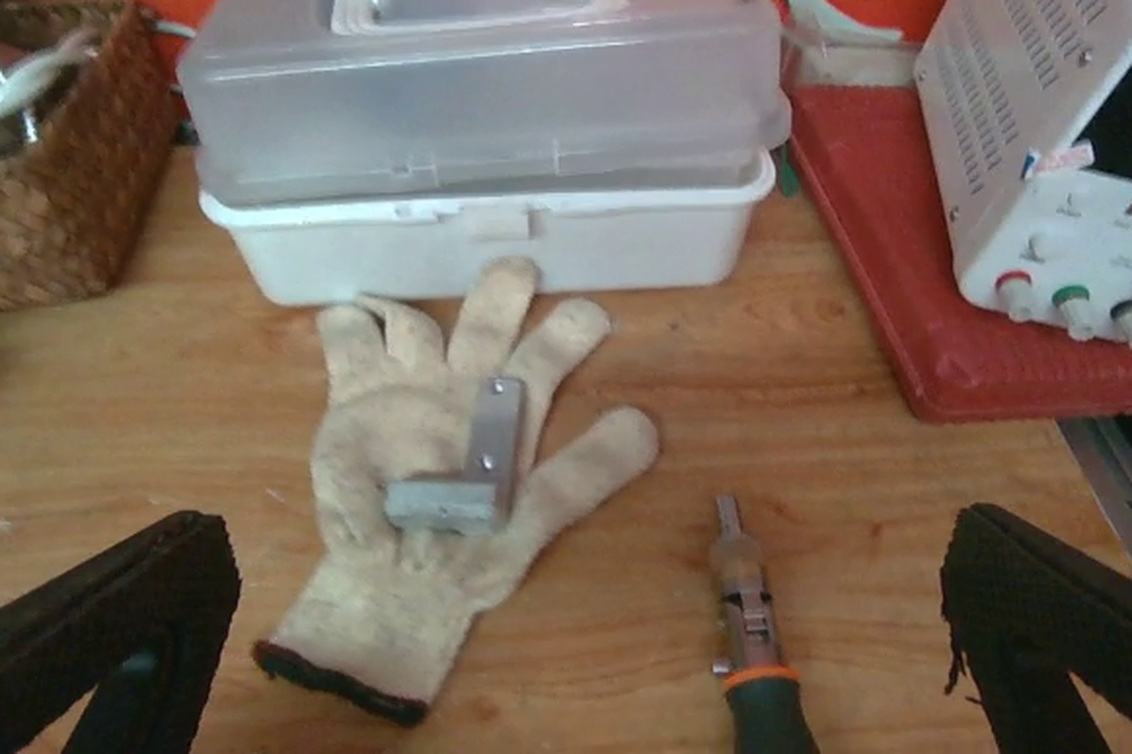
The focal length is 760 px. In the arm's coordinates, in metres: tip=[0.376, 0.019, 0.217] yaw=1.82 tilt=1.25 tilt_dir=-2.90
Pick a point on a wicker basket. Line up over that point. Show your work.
Wicker basket: at (53, 213)
Spot straight below the gripper: below the picture
Error right in the picture: about -0.246 m
Error up in the picture: about 0.220 m
Picture right, in the arm's axes = (cos(yaw), sin(yaw)) = (cos(1.82), sin(1.82)) = (-0.247, 0.969)
Picture up, in the arm's axes = (-sin(yaw), cos(yaw)) = (-0.969, -0.247)
Move = error right * picture right + error up * picture up = -0.246 * (-0.247, 0.969) + 0.220 * (-0.969, -0.247) = (-0.152, -0.293) m
Goal = tip + move = (0.376, 0.019) + (-0.152, -0.293) = (0.224, -0.274) m
Distance to move = sqrt((-0.152)^2 + (-0.293)^2) = 0.330 m
Already lined up (within 0.02 m)? 0.330 >= 0.02, so no
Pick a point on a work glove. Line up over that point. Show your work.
Work glove: at (375, 632)
Spot straight below the gripper: below the picture
Error right in the picture: about -0.075 m
Error up in the picture: about 0.059 m
Picture right, in the arm's axes = (cos(yaw), sin(yaw)) = (cos(1.82), sin(1.82)) = (-0.247, 0.969)
Picture up, in the arm's axes = (-sin(yaw), cos(yaw)) = (-0.969, -0.247)
Move = error right * picture right + error up * picture up = -0.075 * (-0.247, 0.969) + 0.059 * (-0.969, -0.247) = (-0.039, -0.087) m
Goal = tip + move = (0.376, 0.019) + (-0.039, -0.087) = (0.337, -0.068) m
Distance to move = sqrt((-0.039)^2 + (-0.087)^2) = 0.095 m
Already lined up (within 0.02 m)? 0.095 >= 0.02, so no
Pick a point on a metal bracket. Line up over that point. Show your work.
Metal bracket: at (468, 501)
Spot straight below the gripper: below the picture
Error right in the picture: about -0.044 m
Error up in the picture: about 0.103 m
Picture right, in the arm's axes = (cos(yaw), sin(yaw)) = (cos(1.82), sin(1.82)) = (-0.247, 0.969)
Picture up, in the arm's axes = (-sin(yaw), cos(yaw)) = (-0.969, -0.247)
Move = error right * picture right + error up * picture up = -0.044 * (-0.247, 0.969) + 0.103 * (-0.969, -0.247) = (-0.089, -0.068) m
Goal = tip + move = (0.376, 0.019) + (-0.089, -0.068) = (0.287, -0.049) m
Distance to move = sqrt((-0.089)^2 + (-0.068)^2) = 0.112 m
Already lined up (within 0.02 m)? 0.112 >= 0.02, so no
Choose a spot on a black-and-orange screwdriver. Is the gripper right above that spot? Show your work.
Black-and-orange screwdriver: at (758, 684)
Spot straight below the gripper: below the picture
Error right in the picture: about 0.061 m
Error up in the picture: about 0.039 m
Picture right, in the arm's axes = (cos(yaw), sin(yaw)) = (cos(1.82), sin(1.82)) = (-0.247, 0.969)
Picture up, in the arm's axes = (-sin(yaw), cos(yaw)) = (-0.969, -0.247)
Move = error right * picture right + error up * picture up = 0.061 * (-0.247, 0.969) + 0.039 * (-0.969, -0.247) = (-0.053, 0.049) m
Goal = tip + move = (0.376, 0.019) + (-0.053, 0.049) = (0.323, 0.068) m
Distance to move = sqrt((-0.053)^2 + 0.049^2) = 0.072 m
Lined up (within 0.02 m)? 0.072 >= 0.02, so no
